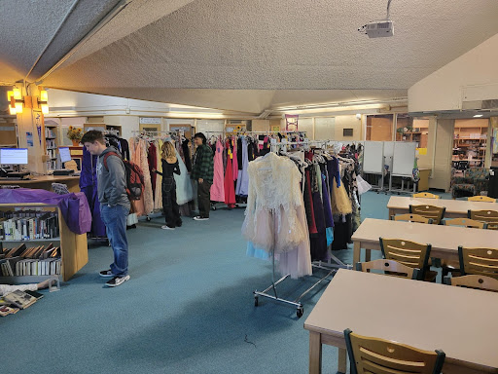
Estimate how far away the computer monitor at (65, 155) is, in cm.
668.4
